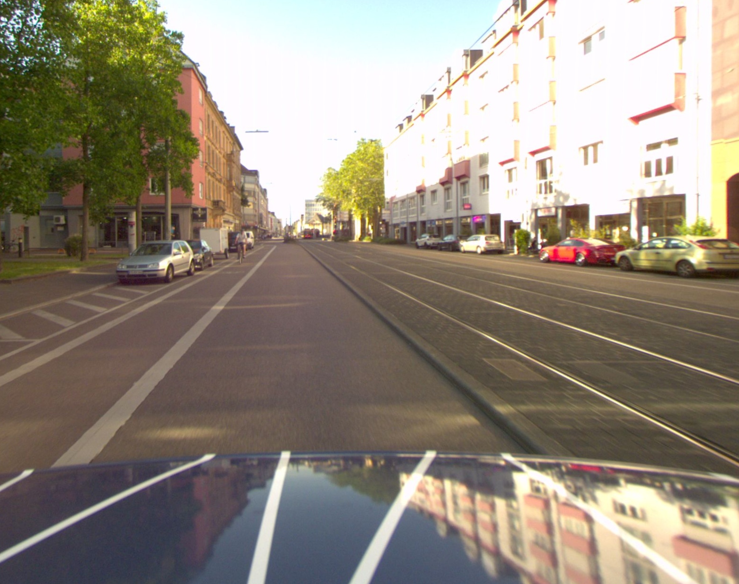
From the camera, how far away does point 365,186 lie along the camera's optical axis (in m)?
74.3

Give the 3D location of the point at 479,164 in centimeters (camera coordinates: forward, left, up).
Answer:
(3833, -899, 1105)

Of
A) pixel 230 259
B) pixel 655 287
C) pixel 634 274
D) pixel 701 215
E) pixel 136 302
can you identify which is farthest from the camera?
pixel 230 259

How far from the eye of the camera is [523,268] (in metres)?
17.7

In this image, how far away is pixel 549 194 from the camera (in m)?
29.3

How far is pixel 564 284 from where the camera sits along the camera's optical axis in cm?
1211

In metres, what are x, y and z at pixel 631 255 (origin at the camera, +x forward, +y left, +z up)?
(19.75, -10.23, 1.63)

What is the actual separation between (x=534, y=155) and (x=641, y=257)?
1353 centimetres

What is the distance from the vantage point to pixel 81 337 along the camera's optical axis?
257 inches

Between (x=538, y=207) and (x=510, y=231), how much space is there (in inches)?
325

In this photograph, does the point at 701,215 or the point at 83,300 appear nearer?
the point at 83,300

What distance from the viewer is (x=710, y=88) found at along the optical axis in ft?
61.5

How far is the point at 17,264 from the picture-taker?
17.9 m

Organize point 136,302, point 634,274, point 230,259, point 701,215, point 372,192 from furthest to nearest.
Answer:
1. point 372,192
2. point 230,259
3. point 701,215
4. point 634,274
5. point 136,302

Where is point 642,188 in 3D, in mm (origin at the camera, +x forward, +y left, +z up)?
(22311, -12249, 4948)

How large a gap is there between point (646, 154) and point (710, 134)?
3.26 metres

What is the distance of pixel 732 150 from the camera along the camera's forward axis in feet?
59.8

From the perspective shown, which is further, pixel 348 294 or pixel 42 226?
pixel 42 226

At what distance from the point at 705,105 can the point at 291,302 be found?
19172 mm

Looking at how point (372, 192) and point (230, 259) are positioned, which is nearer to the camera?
point (230, 259)

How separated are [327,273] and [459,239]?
81.3 feet

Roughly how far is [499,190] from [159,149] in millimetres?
25714

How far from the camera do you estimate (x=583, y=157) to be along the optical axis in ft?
85.9
